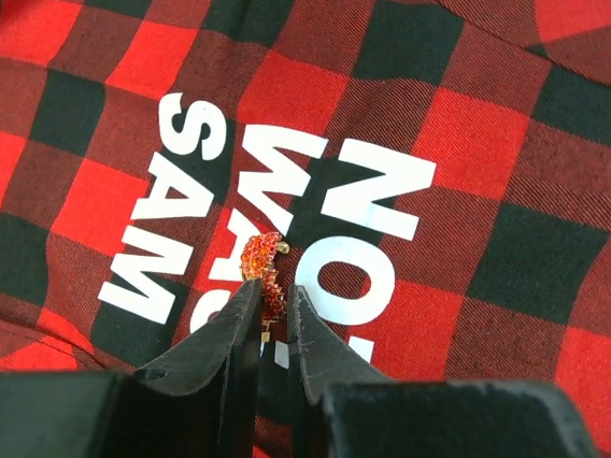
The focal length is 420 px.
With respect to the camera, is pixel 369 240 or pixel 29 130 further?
pixel 29 130

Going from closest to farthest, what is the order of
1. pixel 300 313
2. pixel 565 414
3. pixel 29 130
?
pixel 565 414, pixel 300 313, pixel 29 130

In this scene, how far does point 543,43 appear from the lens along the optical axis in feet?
0.543

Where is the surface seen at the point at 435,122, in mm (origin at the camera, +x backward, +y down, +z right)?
(-170, -43, 52)

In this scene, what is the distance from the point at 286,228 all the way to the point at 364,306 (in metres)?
0.045

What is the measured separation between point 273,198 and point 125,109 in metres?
0.087

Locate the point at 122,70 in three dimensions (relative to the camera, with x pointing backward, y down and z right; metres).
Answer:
(-0.201, -0.078, -0.090)

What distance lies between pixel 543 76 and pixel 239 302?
146 mm

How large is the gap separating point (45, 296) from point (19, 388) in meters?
0.195

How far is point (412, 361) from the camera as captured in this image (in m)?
0.161

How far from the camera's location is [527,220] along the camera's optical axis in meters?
0.160

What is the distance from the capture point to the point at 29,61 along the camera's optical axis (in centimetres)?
21.3

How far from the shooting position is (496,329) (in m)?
0.159

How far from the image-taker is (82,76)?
205 mm

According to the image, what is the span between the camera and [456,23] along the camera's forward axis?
172 mm

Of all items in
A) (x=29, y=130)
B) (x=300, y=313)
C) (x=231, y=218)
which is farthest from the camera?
(x=29, y=130)

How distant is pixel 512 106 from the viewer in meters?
0.165

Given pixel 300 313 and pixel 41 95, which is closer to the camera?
pixel 300 313

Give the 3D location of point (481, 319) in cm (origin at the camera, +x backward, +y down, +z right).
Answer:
(-16.0, 3.5, 6.7)

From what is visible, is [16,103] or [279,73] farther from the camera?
[16,103]

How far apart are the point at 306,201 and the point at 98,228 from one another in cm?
9.9

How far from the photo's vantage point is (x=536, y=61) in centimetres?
16.6

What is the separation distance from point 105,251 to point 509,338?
0.174 m
